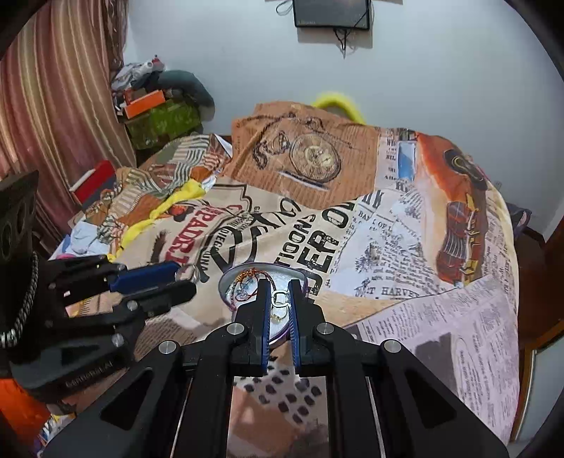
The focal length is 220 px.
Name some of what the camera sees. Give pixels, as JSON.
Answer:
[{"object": "curtain", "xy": [53, 106]}, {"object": "bangle", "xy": [192, 272]}, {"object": "small silver ring", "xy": [280, 297]}]

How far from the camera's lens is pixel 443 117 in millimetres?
808

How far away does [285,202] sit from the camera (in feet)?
1.46

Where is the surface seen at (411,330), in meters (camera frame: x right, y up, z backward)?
(0.136, -0.098, -0.170)

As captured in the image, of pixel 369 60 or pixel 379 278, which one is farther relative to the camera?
pixel 369 60

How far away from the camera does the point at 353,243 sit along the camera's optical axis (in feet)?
0.96

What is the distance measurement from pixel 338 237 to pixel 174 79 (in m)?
1.47

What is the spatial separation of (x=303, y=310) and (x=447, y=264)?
30.4 cm

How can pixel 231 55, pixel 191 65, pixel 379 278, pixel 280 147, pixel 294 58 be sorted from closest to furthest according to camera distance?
pixel 379 278 → pixel 280 147 → pixel 294 58 → pixel 231 55 → pixel 191 65

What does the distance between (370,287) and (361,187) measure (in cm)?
29.4

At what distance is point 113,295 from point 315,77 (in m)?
1.33

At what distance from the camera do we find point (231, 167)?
1.584ft

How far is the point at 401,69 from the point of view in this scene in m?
0.75

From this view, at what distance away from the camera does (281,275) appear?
24.5cm

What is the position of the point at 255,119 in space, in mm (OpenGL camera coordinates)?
(-49, 289, -504)

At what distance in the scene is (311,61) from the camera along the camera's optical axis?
93.6 centimetres

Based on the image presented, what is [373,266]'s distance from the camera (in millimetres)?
253

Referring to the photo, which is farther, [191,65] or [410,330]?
[191,65]
